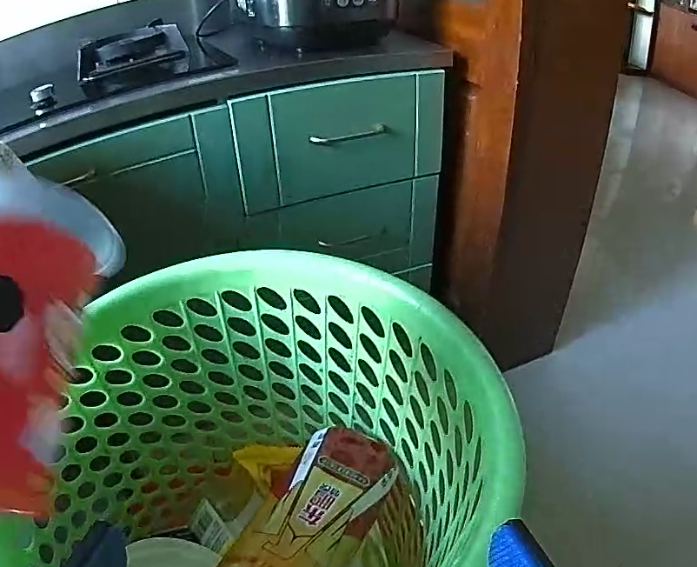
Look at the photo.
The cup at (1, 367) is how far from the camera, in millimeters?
The cup at (1, 367) sits about 152mm away.
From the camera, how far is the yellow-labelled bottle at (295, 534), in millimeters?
Depth: 275mm.
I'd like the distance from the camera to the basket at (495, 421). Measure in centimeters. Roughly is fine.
Depth: 23cm.
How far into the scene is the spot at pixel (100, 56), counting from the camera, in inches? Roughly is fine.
34in.
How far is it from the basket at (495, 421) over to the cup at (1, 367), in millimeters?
Somewhere around 205mm.
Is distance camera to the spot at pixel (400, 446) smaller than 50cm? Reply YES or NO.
YES
